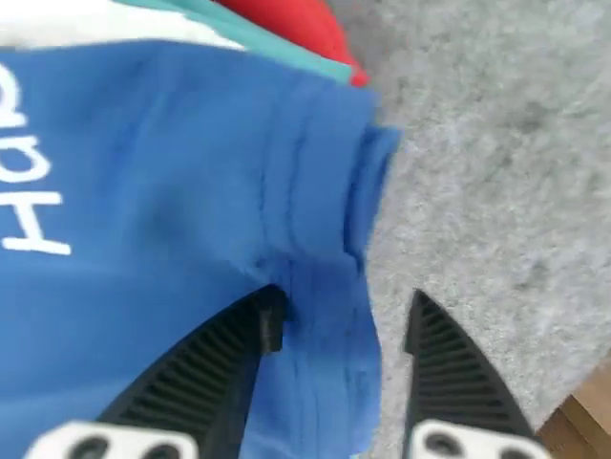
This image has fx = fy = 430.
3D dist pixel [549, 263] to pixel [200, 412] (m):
0.174
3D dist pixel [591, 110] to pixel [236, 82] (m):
0.148
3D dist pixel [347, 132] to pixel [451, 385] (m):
0.074
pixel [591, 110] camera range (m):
0.180
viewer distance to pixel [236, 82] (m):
0.131
